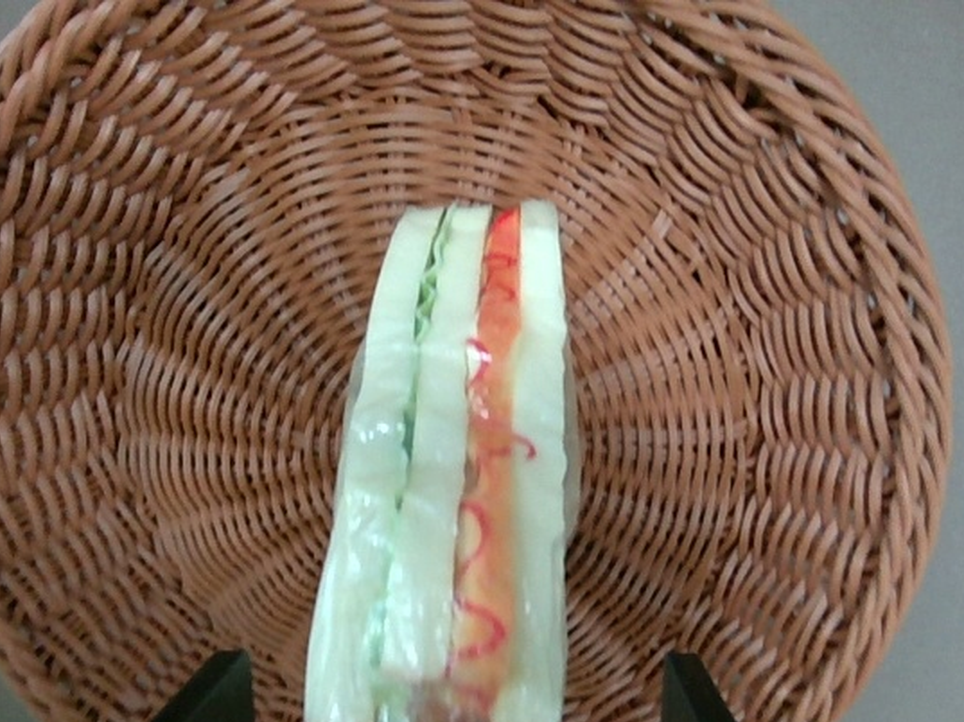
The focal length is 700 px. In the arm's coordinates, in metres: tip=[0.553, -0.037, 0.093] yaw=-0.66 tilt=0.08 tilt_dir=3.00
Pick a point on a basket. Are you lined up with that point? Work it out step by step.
Basket: pixel (176, 180)
Spot straight below the gripper: (463, 663)
Offset right in the picture ~ -0.097 m
Offset up in the picture ~ 0.121 m
Picture right, in the arm's axes = (cos(yaw), sin(yaw)) = (cos(-0.66), sin(-0.66)) = (0.790, -0.613)
Picture up, in the arm's axes = (-sin(yaw), cos(yaw)) = (0.613, 0.790)
Move = offset right * picture right + offset up * picture up = -0.097 * (0.790, -0.613) + 0.121 * (0.613, 0.790) = (-0.002, 0.155) m
Target = tip + move = (0.553, -0.037) + (-0.002, 0.155) = (0.551, 0.118) m
Distance to move = sqrt((-0.002)**2 + 0.155**2) = 0.155 m
Lined up (within 0.02 m)? 0.155 >= 0.02, so no
